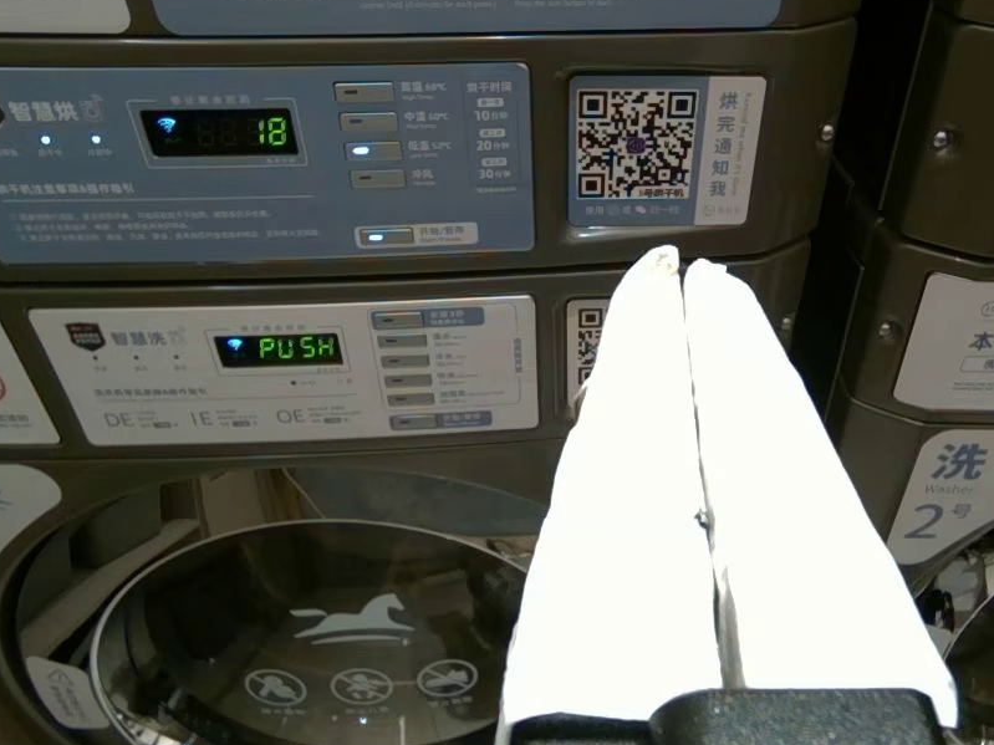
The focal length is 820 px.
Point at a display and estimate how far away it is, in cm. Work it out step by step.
Pixel: (188, 132)
Opposite edges: (146, 134), (294, 131)
Apparent span = √((294 - 146)² + (134 - 131)²) = 148 px
Physical span ≈ 6.8 cm
Depth = focal length × physical span / apparent span = 820 × 6.8 / 148 = 37.7 cm
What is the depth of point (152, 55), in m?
0.361
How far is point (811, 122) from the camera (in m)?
0.434
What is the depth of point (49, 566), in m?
0.584
